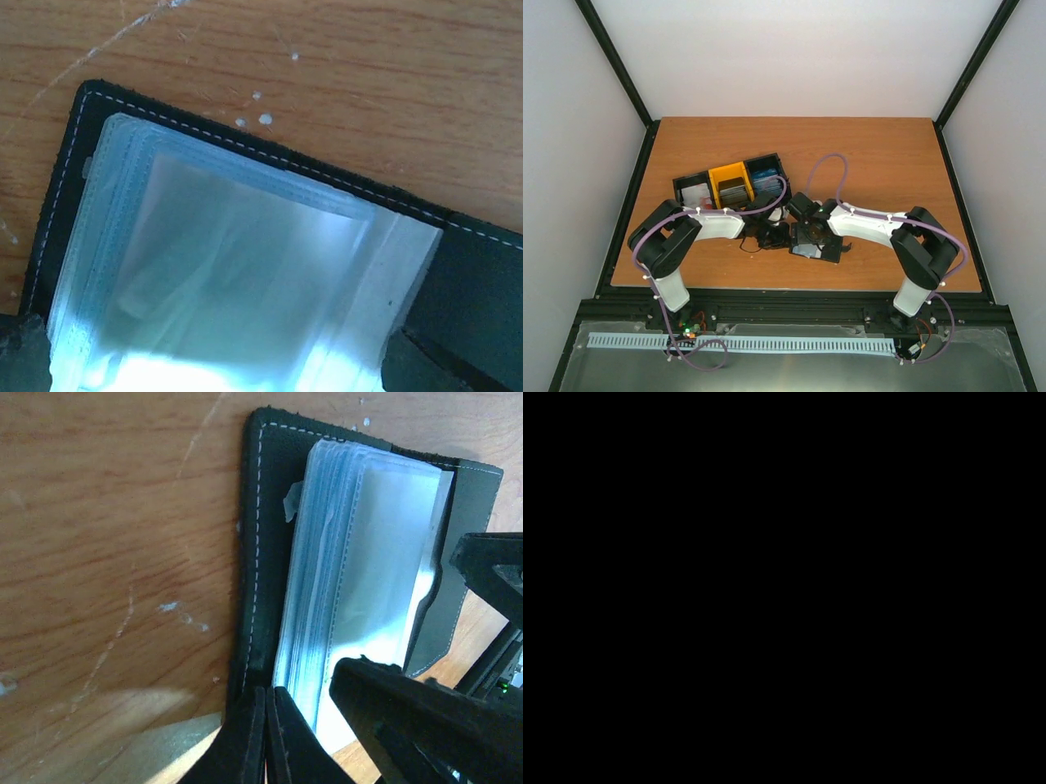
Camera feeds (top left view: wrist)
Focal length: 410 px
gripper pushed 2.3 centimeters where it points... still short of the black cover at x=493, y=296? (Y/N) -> N
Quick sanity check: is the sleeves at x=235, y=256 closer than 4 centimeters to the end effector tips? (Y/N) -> Y
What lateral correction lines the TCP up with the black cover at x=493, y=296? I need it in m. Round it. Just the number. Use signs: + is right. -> 0.07
